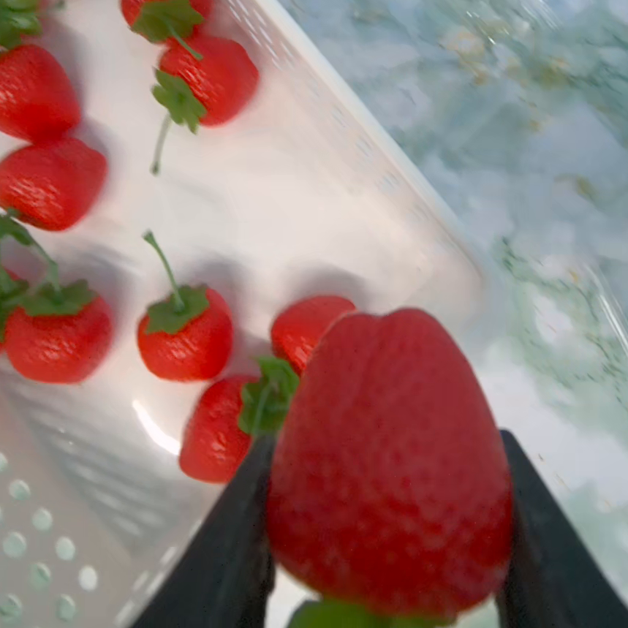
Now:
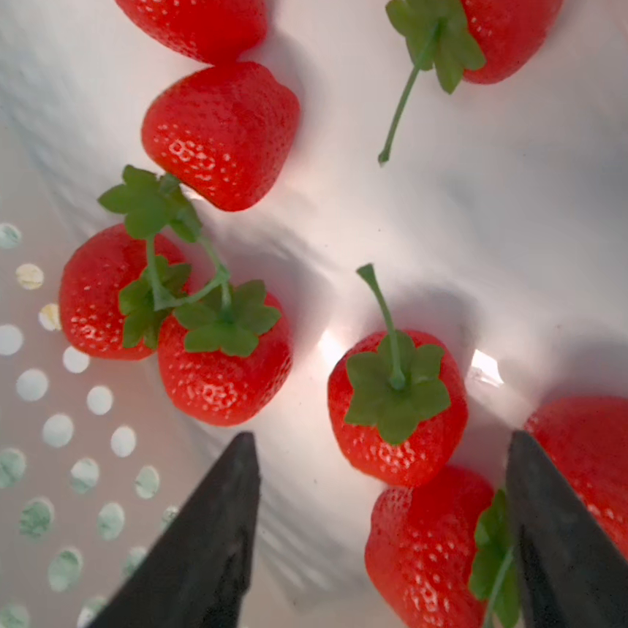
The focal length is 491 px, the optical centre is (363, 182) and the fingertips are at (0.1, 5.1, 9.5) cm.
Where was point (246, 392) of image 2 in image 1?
[76, 344]
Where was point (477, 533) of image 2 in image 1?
[243, 395]
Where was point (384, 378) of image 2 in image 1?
[171, 308]
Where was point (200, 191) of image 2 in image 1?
[34, 218]
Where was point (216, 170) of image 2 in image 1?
[46, 198]
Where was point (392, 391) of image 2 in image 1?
[176, 313]
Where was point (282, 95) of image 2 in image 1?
[92, 154]
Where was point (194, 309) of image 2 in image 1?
[33, 299]
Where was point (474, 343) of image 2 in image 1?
[239, 292]
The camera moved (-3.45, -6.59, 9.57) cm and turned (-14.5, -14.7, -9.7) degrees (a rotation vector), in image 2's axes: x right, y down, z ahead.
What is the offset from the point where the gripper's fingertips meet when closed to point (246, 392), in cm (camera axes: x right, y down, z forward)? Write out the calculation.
Match in image 1: (76, 344)
Lens distortion: small
With the camera's turn undone = (76, 344) rotated by (14.5, 14.7, 9.7) degrees = (223, 171)
Parallax in y = 171 - 392 = -221 px
Pixels from centre = 171 - 182 = -11 px
Depth = (focal length * move down - pixels from centre * move ahead) / parallax = (491 * (-6.59) - (-11) * 9.57) / (-221) = (-3235.69 - (-105.27)) / (-221) = -3130.42 / (-221) = 14.2 cm
Right of the camera: about -3.4 cm
Down from the camera: about 5.7 cm
Offset = (right, down, depth) - fingertips = (-3.4, 5.7, 14.2) - (0.1, 5.1, 9.5) = (-3.5, 0.6, 4.7) cm
Between the fingers? no
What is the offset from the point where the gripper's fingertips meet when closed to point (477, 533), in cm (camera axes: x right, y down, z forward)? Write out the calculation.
Match in image 1: (243, 395)
Lens distortion: small
With the camera's turn undone = (243, 395) rotated by (14.5, 14.7, 9.7) degrees = (354, 244)
Parallax in y = 244 - 533 = -289 px
Pixels from centre = 244 - 182 = 62 px
Depth = (focal length * move down - pixels from centre * move ahead) / parallax = (491 * (-6.59) - 62 * 9.57) / (-289) = (-3235.69 - 593.34) / (-289) = -3829.03 / (-289) = 13.2 cm
Right of the camera: about 3.1 cm
Down from the camera: about 8.8 cm
Offset = (right, down, depth) - fingertips = (3.1, 8.8, 13.2) - (0.1, 5.1, 9.5) = (3.0, 3.7, 3.7) cm
Between the fingers? no
